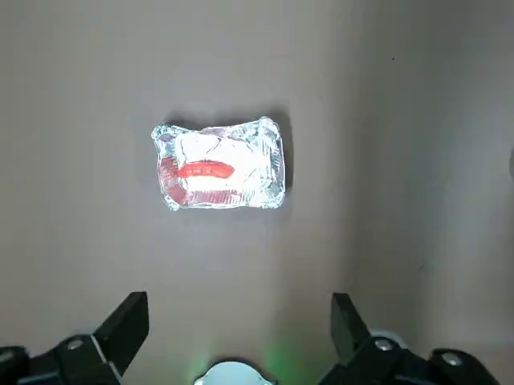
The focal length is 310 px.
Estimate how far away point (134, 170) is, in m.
0.604
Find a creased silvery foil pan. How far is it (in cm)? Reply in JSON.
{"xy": [252, 167], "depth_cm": 57.2}
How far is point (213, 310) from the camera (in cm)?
68.6
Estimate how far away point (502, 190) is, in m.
0.565
